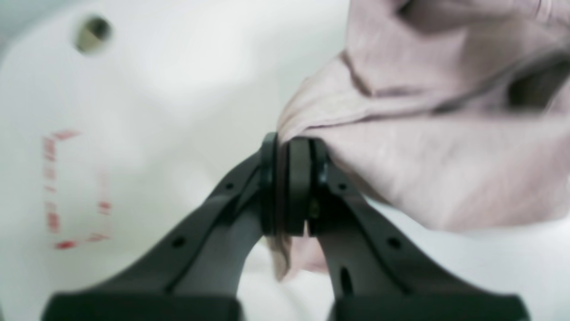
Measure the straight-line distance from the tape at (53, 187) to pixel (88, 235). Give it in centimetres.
Around 9.4 centimetres.
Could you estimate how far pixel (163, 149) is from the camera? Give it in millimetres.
Depth: 320 millimetres.
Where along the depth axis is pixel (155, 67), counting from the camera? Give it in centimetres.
I'd estimate 35.5 centimetres.
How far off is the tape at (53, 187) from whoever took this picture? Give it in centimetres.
Estimated at 33.0 centimetres.
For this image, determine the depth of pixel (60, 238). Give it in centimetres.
Around 31.0 centimetres.
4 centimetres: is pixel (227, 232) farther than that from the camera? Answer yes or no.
yes
